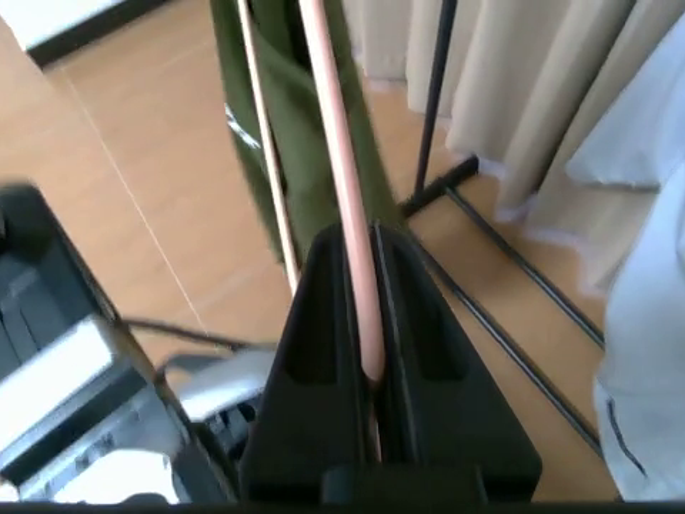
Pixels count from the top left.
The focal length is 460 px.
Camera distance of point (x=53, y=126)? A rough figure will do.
138 cm

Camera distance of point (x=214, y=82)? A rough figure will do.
137 cm

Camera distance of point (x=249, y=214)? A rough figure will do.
118 cm

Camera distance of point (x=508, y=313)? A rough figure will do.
103 cm

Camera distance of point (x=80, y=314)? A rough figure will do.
41 cm

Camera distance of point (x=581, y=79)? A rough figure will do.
71 cm

